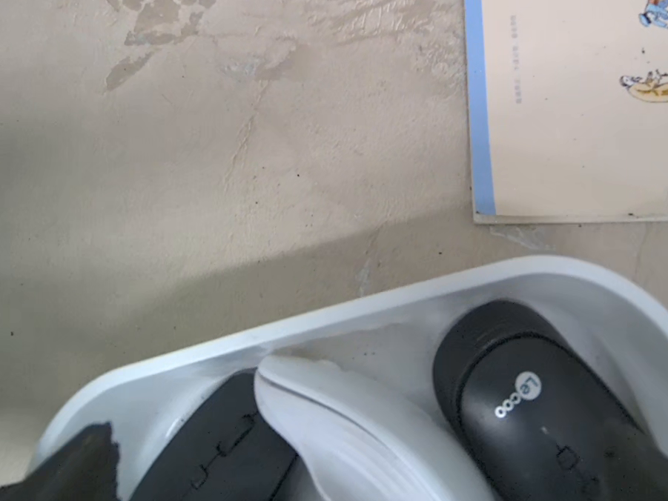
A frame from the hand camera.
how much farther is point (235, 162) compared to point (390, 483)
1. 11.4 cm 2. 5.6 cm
1
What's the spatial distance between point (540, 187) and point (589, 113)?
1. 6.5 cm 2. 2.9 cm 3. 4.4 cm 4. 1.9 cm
3
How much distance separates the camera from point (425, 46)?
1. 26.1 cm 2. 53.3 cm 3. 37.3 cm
1
